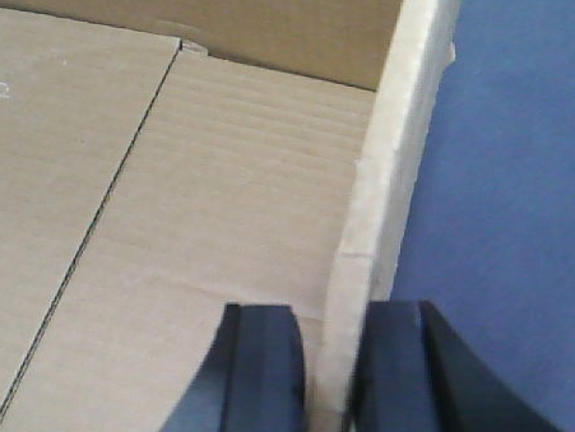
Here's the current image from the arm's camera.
distance camera pixel <545, 342>
In m, please. 0.44
Tell me the distance between the camera and pixel <176, 84>. In m, please. 0.35
depth from camera for pixel <184, 283>
In m, please. 0.30
Depth to pixel <145, 205>, please. In m, please. 0.32
